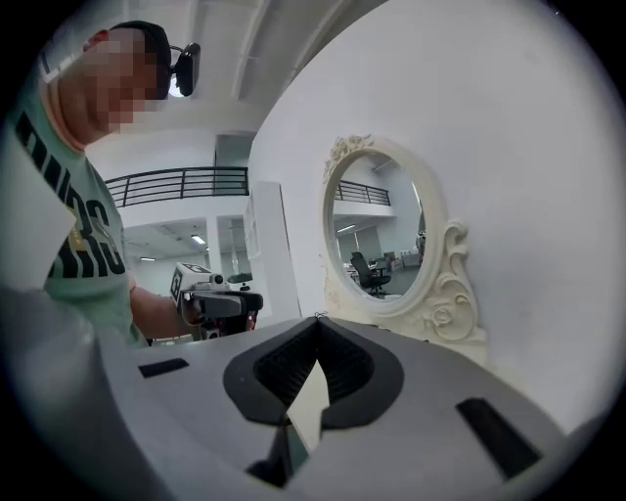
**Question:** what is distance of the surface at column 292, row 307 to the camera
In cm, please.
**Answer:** About 124 cm

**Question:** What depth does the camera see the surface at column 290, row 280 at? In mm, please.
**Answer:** About 1256 mm

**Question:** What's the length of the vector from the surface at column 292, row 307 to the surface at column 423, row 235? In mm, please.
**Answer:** About 1152 mm

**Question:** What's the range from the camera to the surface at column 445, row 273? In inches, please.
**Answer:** About 12 in

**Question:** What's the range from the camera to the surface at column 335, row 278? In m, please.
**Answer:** About 0.68 m

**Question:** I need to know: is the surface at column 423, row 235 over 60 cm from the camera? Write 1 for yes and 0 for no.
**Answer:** 0

